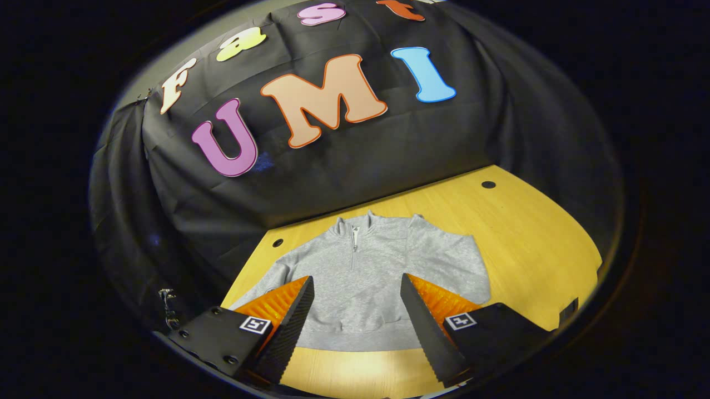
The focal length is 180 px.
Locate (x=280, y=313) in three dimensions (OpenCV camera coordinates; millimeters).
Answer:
(-46, 79, 81)

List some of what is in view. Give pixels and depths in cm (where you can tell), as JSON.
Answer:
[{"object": "tabletop", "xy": [277, 242], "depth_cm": 66.1}, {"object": "yellow wooden table", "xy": [532, 244]}, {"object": "grey zip-neck sweatshirt", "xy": [366, 283], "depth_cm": 35.5}]

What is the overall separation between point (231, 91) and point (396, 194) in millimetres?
828

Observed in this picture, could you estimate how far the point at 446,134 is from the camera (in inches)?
22.31

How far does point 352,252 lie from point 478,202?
1.429 ft

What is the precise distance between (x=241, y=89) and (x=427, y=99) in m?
0.69

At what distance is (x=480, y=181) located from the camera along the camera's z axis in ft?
1.87

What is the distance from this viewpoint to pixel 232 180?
0.59 m

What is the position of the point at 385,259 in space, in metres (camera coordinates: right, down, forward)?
(0.077, 0.169, 0.416)

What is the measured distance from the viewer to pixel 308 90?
0.49 m

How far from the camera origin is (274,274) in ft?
1.46

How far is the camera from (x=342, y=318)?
0.28 m

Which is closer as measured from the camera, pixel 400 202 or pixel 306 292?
pixel 306 292

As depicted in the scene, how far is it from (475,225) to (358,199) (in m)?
0.44

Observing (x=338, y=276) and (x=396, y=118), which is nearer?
(x=338, y=276)

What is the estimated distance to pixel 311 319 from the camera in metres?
0.28

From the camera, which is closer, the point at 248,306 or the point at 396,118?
the point at 248,306

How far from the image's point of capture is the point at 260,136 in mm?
546
